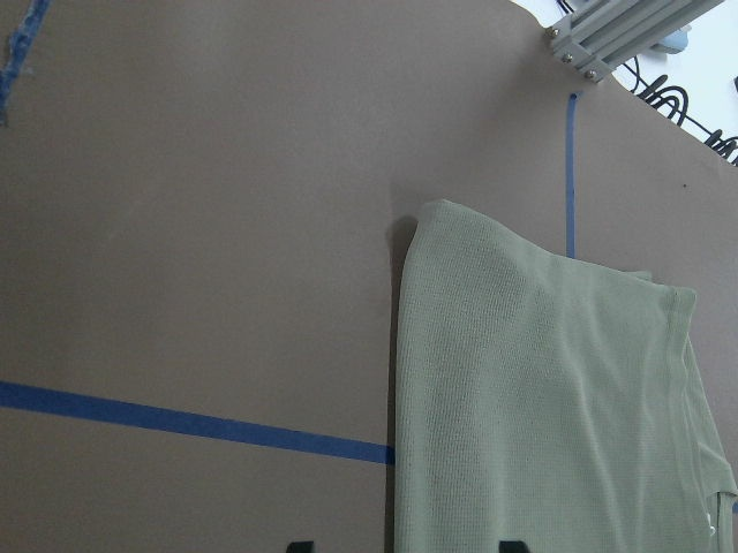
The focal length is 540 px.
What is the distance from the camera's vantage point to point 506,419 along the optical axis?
358 mm

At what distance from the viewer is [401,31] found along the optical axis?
40.4 centimetres

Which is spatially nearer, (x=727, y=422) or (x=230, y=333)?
(x=230, y=333)

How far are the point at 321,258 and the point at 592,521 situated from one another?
0.270 metres

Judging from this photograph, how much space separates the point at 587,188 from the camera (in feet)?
1.579

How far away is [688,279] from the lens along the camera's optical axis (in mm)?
536

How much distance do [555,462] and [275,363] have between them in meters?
0.213

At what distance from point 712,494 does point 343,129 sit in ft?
1.436

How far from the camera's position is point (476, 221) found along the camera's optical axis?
1.207 ft

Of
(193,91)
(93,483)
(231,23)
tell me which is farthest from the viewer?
(231,23)

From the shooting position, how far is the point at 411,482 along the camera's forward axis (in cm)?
30.2

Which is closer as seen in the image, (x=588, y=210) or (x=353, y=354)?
(x=353, y=354)

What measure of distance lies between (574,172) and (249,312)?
33.2cm

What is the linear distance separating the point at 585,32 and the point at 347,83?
0.803 ft

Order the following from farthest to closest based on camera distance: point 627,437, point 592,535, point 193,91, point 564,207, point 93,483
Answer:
point 564,207
point 627,437
point 592,535
point 193,91
point 93,483

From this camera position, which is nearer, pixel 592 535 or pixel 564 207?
pixel 592 535

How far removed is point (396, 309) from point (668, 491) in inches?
11.25

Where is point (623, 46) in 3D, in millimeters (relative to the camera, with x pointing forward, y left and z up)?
(479, -227, 209)

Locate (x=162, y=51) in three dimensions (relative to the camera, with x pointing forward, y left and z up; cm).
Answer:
(29.8, 11.5, 12.7)

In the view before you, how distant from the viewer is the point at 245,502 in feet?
0.858

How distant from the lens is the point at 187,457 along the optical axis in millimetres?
253

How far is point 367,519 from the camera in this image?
29.4cm

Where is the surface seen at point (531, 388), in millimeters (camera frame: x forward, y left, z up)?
(380, -114, -77)
